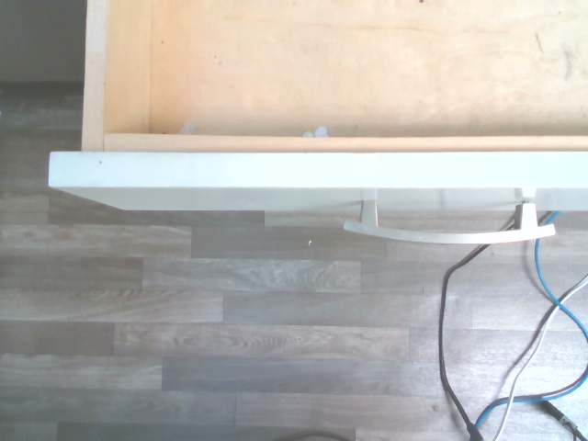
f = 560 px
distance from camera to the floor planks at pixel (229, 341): 110.2 cm
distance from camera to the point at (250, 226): 111.6 cm
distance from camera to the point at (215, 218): 111.9 cm
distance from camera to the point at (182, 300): 111.0 cm
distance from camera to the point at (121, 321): 111.4 cm
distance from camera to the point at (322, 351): 109.5 cm
